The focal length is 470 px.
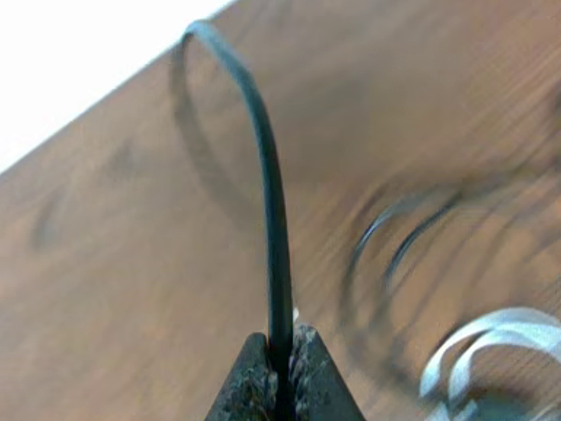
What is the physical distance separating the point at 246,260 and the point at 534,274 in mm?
194

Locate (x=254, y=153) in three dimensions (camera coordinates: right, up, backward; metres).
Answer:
(-0.021, 0.046, -0.380)

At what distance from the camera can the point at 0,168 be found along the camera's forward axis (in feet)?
1.409

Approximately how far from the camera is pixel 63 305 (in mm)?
371

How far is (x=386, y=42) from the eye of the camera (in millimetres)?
389

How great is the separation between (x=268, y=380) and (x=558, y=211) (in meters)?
0.308

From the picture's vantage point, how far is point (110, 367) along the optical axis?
345mm

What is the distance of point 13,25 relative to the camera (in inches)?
13.49

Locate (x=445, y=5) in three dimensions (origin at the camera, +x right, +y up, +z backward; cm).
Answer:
(13.6, 16.9, -39.0)

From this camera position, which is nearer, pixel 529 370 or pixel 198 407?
pixel 529 370

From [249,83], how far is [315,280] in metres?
0.178

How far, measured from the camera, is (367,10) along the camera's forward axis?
1.326 ft

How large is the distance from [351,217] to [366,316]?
0.071m

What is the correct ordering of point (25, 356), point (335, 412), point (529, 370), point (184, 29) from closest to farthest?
point (335, 412)
point (529, 370)
point (25, 356)
point (184, 29)

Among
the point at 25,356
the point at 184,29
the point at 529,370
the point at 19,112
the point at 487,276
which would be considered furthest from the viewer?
the point at 184,29

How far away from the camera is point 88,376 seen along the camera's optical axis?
0.346 meters

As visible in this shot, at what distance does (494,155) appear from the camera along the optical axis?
33.8 cm

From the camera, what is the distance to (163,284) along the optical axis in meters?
0.358

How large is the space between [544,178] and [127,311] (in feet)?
1.031

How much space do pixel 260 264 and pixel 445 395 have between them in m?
0.149

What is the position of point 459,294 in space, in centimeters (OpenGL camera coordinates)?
(11.7, -5.5, -31.2)

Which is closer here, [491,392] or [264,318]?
[491,392]

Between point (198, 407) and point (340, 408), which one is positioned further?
point (198, 407)
